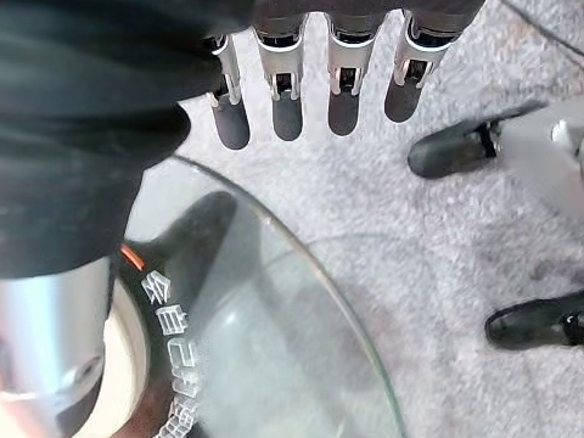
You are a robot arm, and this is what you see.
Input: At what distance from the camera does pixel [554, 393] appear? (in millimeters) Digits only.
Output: 609
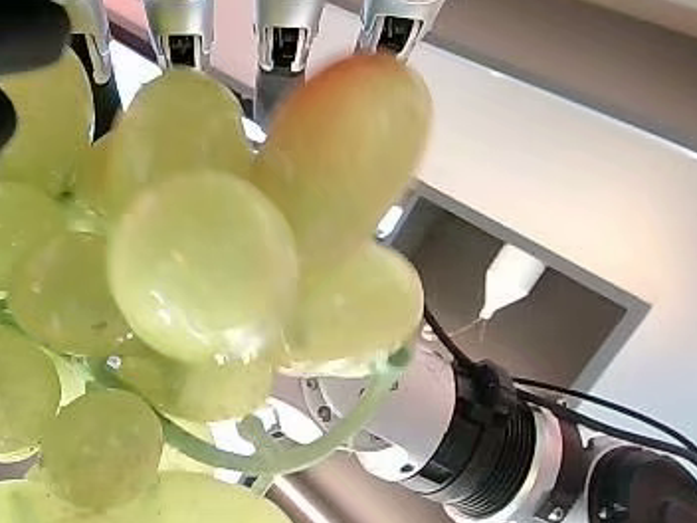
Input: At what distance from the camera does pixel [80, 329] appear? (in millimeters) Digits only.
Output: 102
